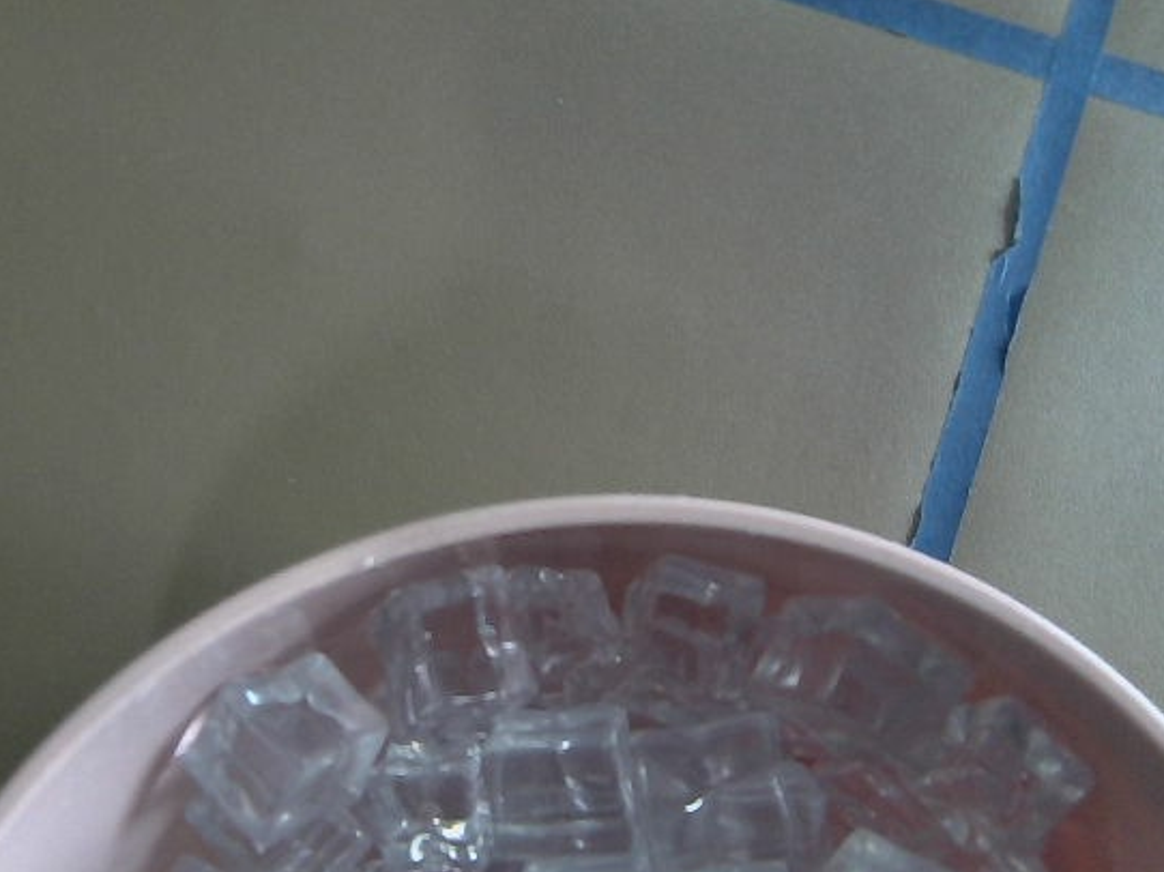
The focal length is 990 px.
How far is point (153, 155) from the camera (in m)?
0.224
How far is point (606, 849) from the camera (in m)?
0.165
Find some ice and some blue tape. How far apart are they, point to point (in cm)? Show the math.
Ice: pixel (282, 746), depth ≈ 16.5 cm
Blue tape: pixel (1074, 67), depth ≈ 22.8 cm
Offset in the image plane ≈ 21.5 cm
Depth offset = 22.8 − 16.5 = 6.3 cm
Total distance = √(offset in the image plane² + depth offset²) = √(21.5² + 6.3²) = 22.4 cm
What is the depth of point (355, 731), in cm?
16.9
